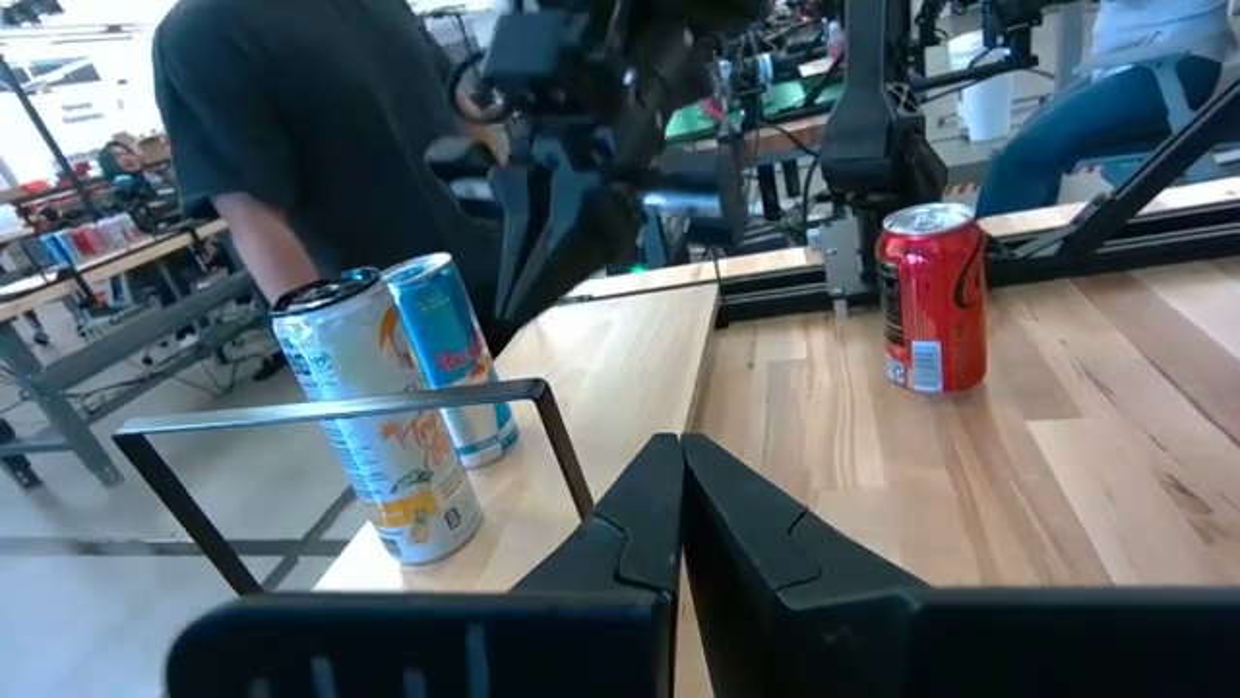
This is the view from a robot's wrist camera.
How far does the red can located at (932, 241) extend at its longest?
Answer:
12.6 cm
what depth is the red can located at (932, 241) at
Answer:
38.1 cm
